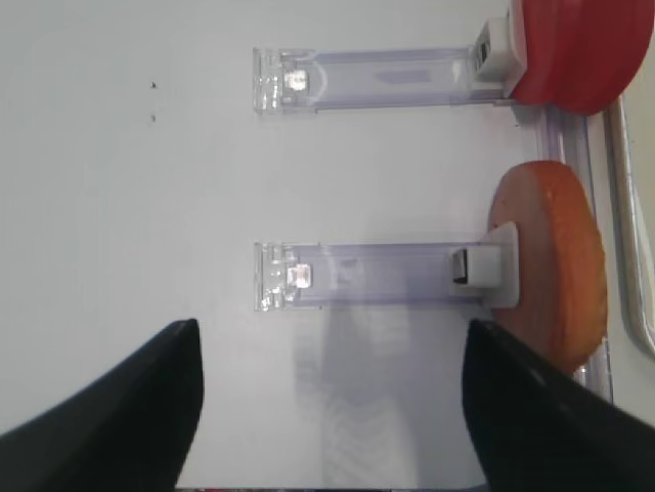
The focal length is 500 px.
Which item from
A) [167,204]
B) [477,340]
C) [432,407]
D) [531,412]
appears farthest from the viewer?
[167,204]

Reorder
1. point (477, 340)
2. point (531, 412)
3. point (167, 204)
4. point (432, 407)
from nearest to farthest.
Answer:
point (531, 412) → point (477, 340) → point (432, 407) → point (167, 204)

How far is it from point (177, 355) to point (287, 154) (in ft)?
0.664

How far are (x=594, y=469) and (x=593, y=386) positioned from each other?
237 mm

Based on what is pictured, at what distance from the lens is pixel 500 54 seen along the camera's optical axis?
0.254 metres

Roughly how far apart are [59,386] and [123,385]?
0.760 feet

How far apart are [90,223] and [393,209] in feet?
0.573

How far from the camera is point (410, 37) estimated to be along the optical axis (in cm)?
30.1

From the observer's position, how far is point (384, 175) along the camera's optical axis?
28.9cm

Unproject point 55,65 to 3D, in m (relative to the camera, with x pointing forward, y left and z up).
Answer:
(0.307, 0.165, 0.096)

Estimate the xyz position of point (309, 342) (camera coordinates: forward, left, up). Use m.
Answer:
(0.277, 0.011, -0.066)

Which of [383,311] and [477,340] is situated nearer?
[477,340]

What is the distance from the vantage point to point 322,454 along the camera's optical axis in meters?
0.268

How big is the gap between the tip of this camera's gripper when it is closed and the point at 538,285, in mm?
114

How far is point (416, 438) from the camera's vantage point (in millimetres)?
267

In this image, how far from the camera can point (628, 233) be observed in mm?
274

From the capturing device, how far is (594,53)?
231 millimetres

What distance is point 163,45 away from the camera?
306 millimetres

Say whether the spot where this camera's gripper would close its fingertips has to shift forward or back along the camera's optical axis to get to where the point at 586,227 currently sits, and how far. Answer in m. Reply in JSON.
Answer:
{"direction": "forward", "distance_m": 0.063}

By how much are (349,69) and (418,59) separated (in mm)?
41

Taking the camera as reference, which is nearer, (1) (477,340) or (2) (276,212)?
(1) (477,340)

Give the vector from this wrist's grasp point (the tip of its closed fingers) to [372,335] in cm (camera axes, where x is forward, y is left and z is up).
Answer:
(15.5, -2.3, -3.4)

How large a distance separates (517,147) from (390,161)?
2.87 inches

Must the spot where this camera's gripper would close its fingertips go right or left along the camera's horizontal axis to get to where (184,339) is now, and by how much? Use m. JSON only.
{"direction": "left", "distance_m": 0.031}

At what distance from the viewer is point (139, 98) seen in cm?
30.2

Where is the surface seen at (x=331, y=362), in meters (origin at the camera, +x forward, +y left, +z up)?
(0.274, -0.001, -0.076)
